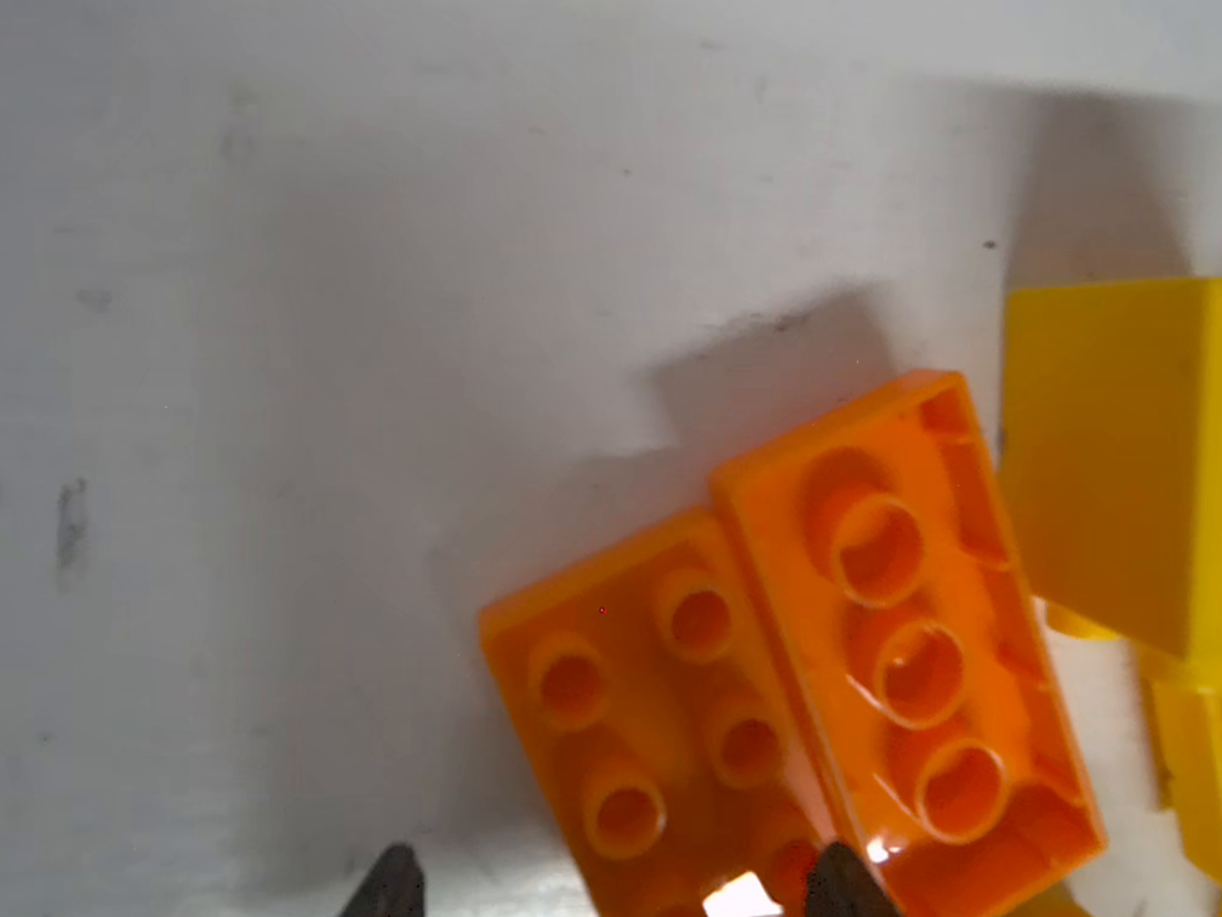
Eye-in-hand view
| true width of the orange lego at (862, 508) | 3.2cm |
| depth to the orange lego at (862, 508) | 9.7cm |
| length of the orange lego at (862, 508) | 6.5cm |
